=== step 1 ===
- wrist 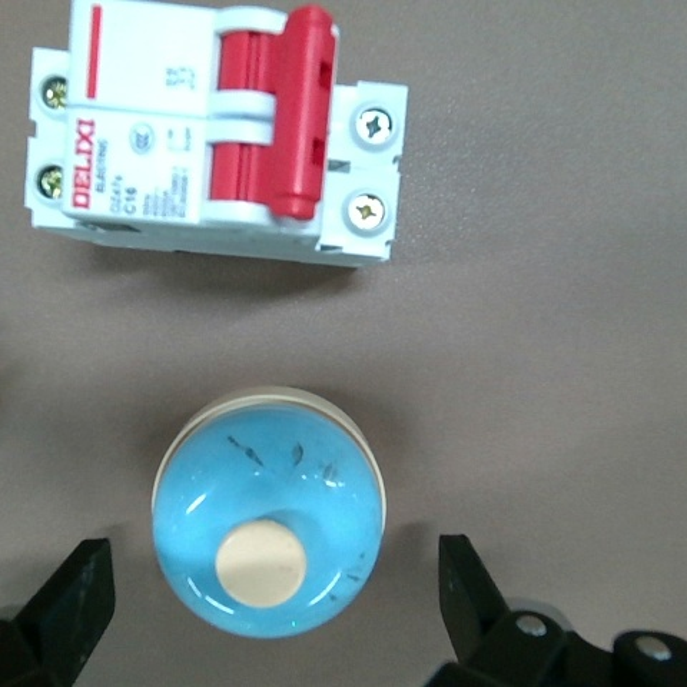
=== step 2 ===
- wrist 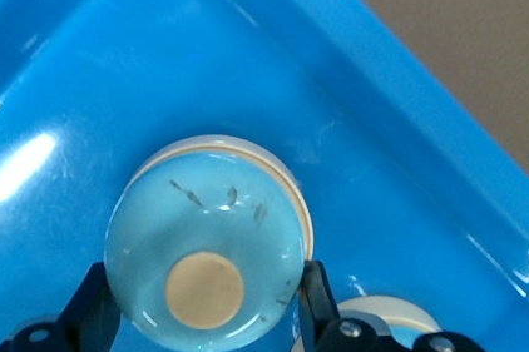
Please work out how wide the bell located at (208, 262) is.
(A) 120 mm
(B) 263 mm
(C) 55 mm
C
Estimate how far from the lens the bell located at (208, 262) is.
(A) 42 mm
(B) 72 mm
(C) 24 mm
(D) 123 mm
D
